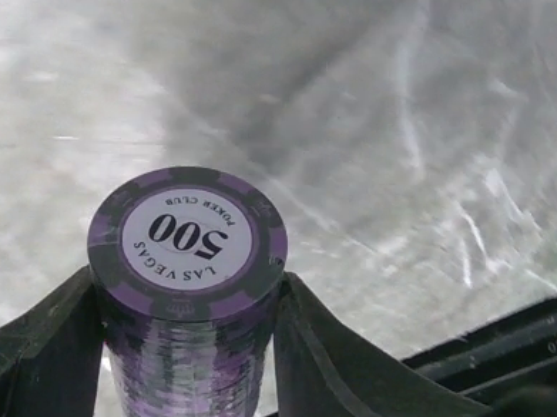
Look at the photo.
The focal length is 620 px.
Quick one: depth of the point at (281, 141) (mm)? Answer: 186 millimetres.
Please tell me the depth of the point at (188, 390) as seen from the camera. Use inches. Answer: 5.1 inches.
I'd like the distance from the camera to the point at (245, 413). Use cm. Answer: 15.3 centimetres.
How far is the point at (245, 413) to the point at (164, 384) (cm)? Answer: 3.2 centimetres.
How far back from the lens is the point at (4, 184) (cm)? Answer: 19.3 centimetres.
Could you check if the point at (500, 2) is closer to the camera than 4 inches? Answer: No.
